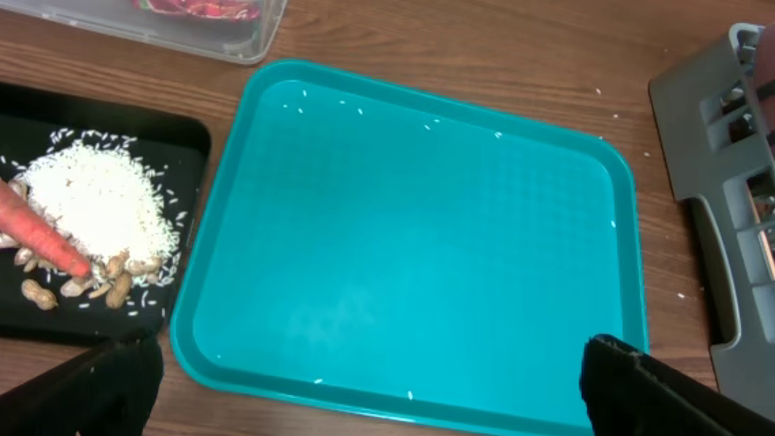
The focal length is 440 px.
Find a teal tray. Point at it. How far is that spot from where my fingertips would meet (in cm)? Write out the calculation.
Where the fingertips would meet: at (368, 351), depth ≈ 9.5 cm
Teal tray: at (416, 267), depth ≈ 39.8 cm
Ahead = object depth − fingertip depth = 39.8 − 9.5 = 30.3 cm
Right of the fingertips ≈ 3.9 cm
Down from the fingertips ≈ 3.2 cm
Straight-line distance = √(ahead² + right² + down²) = √(30.3² + 3.9² + 3.2²) = 30.7 cm
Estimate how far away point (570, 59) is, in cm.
53.5
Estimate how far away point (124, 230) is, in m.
0.346
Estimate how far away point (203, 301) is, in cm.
35.2
